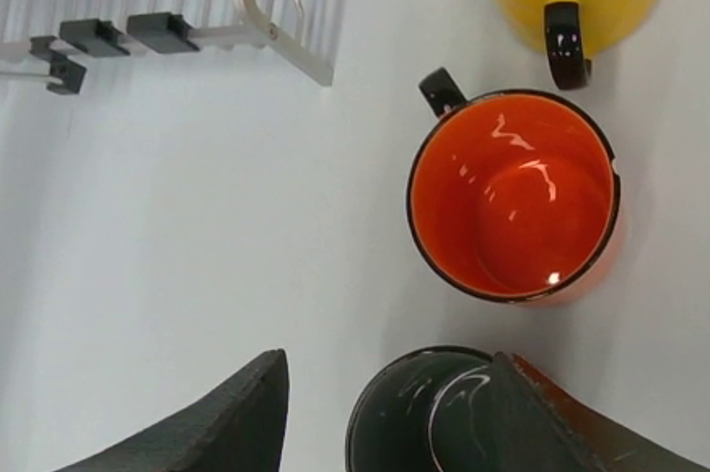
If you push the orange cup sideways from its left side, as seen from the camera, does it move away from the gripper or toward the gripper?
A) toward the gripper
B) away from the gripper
B

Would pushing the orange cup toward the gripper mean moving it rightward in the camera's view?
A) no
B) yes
A

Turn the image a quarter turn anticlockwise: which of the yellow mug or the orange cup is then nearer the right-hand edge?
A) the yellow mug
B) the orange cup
B

